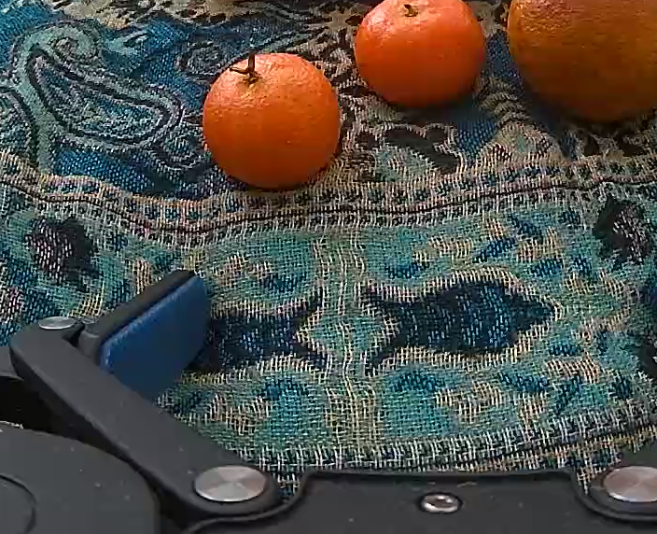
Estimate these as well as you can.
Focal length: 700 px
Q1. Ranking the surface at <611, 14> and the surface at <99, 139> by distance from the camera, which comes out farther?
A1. The surface at <99, 139>.

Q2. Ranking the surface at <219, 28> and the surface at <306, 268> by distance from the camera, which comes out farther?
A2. The surface at <219, 28>.

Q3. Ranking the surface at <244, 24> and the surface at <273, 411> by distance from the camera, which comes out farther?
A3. The surface at <244, 24>.

